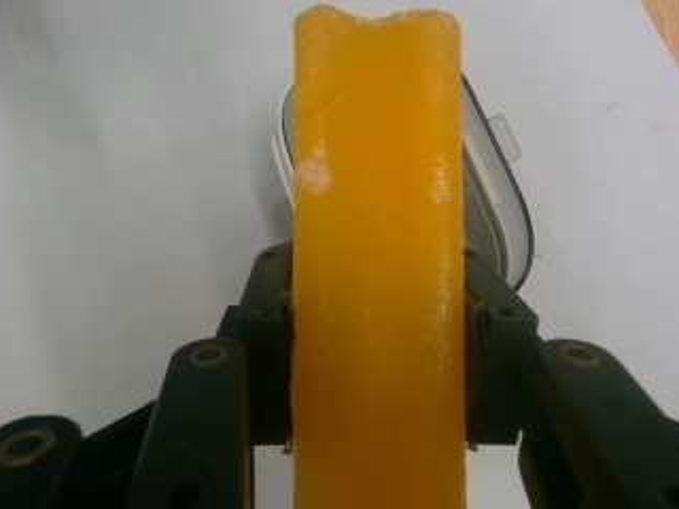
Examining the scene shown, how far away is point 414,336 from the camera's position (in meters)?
0.078

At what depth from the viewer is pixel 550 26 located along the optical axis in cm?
27.6

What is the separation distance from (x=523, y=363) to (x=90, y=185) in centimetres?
22.6

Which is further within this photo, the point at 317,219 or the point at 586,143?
the point at 586,143

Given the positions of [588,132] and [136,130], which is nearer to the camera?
[136,130]

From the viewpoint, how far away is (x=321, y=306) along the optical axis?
79mm

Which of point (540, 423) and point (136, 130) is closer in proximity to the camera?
point (540, 423)

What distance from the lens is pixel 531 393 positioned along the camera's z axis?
74mm

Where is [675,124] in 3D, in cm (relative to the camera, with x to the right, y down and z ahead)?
(19.2, -7.5, 26.7)

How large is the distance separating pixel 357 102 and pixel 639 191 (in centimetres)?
23.9

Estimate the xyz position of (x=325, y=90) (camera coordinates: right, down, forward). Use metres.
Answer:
(-0.002, -0.029, 0.080)

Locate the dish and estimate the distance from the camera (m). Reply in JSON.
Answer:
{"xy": [506, 200], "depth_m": 0.187}

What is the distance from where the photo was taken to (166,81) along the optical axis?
0.807 ft

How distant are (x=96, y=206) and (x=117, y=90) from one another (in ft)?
0.216

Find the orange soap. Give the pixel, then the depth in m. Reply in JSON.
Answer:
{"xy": [376, 255], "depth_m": 0.079}

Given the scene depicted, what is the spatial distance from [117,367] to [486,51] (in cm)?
26.0

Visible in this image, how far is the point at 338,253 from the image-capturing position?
0.079 meters

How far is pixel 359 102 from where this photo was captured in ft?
0.262

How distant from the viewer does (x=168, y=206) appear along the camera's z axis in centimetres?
23.1
